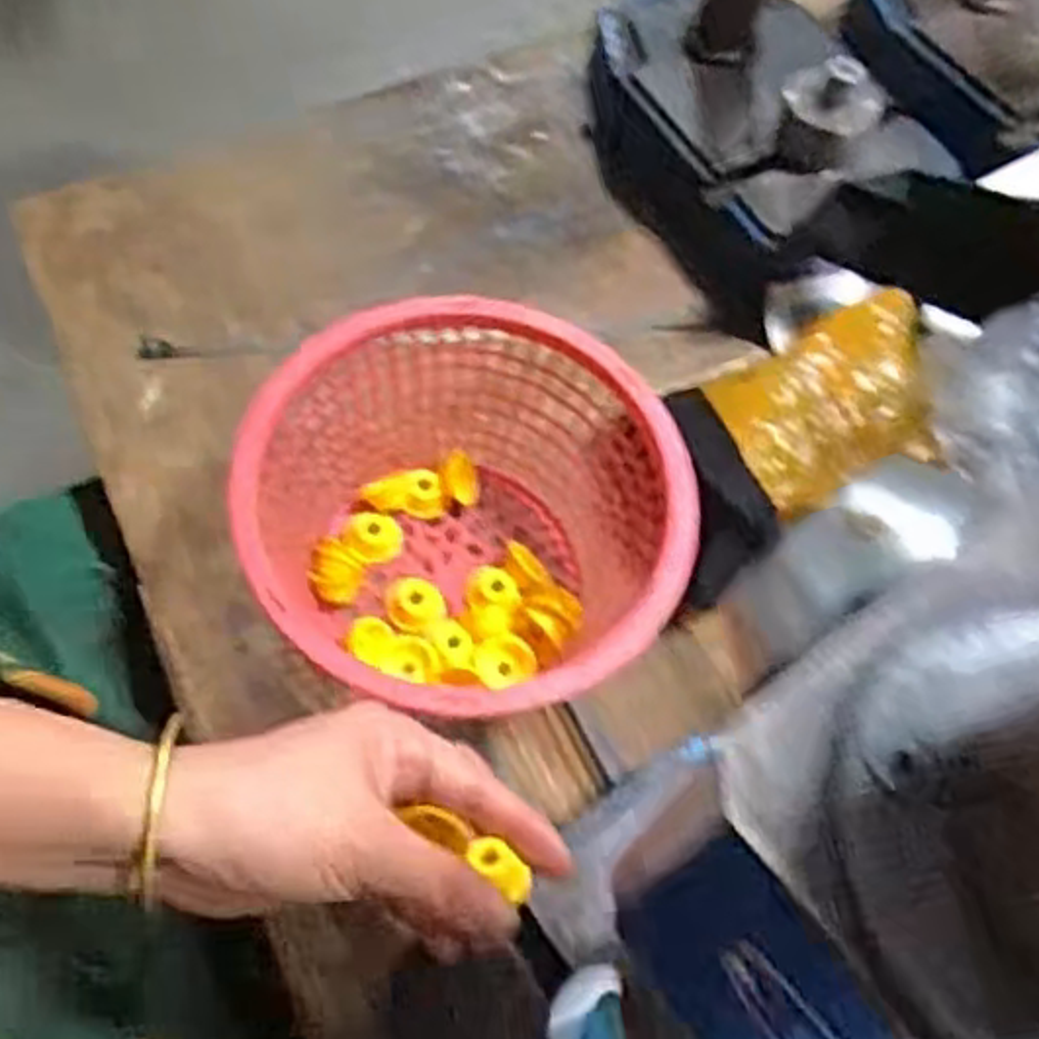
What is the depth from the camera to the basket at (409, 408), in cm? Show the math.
Edges: (227, 508), (700, 508)
Physical size across the view ≈ 19.8 cm
Apparent size = 700 - 227 = 473 px
Focal length ≈ 1190 px
Depth = focal length * physical size / apparent size = 1190 * 19.8 / 473 = 49.8 cm
